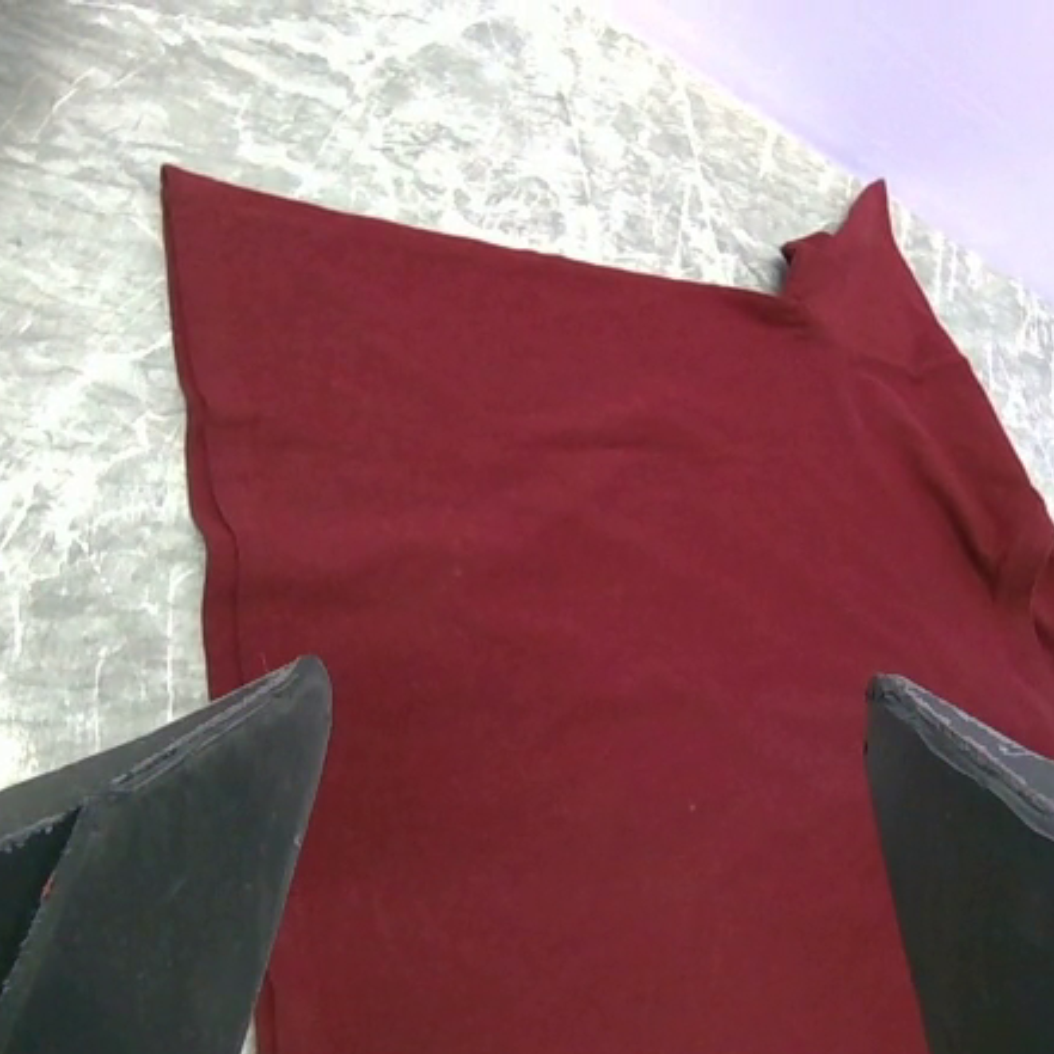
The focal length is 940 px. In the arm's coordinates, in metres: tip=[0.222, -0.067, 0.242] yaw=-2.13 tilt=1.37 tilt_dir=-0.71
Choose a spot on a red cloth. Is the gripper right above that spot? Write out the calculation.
Red cloth: at (603, 531)
Going straight down, the gripper lands at: (217, 857)
Offset right in the image: about 0.150 m
Offset up in the image: about 0.172 m
Image right, in the arm's axes = (cos(yaw), sin(yaw)) = (cos(-2.13), sin(-2.13)) = (-0.531, -0.848)
Image up, in the arm's axes = (-sin(yaw), cos(yaw)) = (0.848, -0.531)
Move = offset right * image right + offset up * image up = 0.150 * (-0.531, -0.848) + 0.172 * (0.848, -0.531) = (0.066, -0.219) m
New position = tip + move = (0.222, -0.067) + (0.066, -0.219) = (0.288, -0.286) m
Distance to move = sqrt(0.066^2 + (-0.219)^2) = 0.229 m
Lined up (within 0.02 m)? 0.229 >= 0.02, so no
